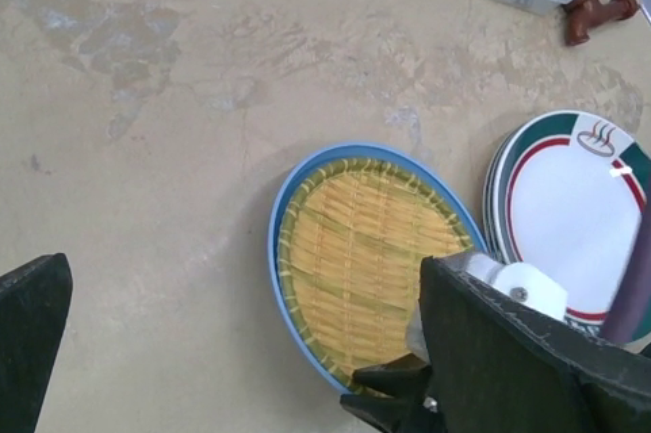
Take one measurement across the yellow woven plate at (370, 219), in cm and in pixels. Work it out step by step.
Physical size: about 15.5 cm
Opposite edges: (304, 343), (412, 173)
Size in the image = sqrt((412 - 304)^2 + (343 - 173)^2) = 201 px
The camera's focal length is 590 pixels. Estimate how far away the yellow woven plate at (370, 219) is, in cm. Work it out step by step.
Depth = focal length * physical size / size in the image = 590 * 15.5 / 201 = 45.5 cm
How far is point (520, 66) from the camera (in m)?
0.556
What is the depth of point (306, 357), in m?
0.418
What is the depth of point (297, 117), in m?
0.465
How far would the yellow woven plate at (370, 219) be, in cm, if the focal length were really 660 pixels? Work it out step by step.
Depth = focal length * physical size / size in the image = 660 * 15.5 / 201 = 50.9 cm
